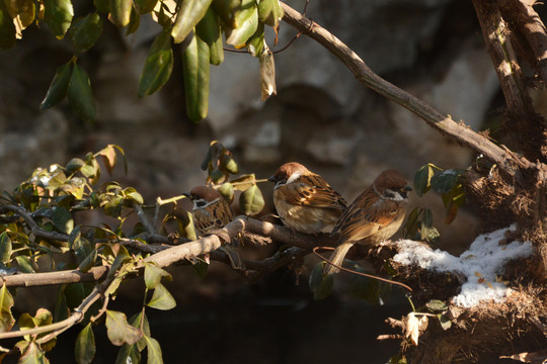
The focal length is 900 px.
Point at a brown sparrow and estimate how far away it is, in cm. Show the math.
Location: (371, 215)
Endpoints: (324, 272), (404, 178)
Size in the image = √((404 − 324)² + (272 − 178)²) = 123 px
True size ≈ 14.2 cm
Depth = focal length × true size ÷ size in the image = 900 × 14.2 ÷ 123 = 103.9 cm
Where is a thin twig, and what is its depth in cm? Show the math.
Location: (357, 272)
Endpoints: (312, 251), (411, 291)
Size in the image = √((411 − 312)² + (291 − 251)²) = 107 px
True size ≈ 11.6 cm
Depth = focal length × true size ÷ size in the image = 900 × 11.6 ÷ 107 = 97.6 cm
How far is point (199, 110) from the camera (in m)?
0.729
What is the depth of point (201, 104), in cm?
72.6
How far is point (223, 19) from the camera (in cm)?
72.2
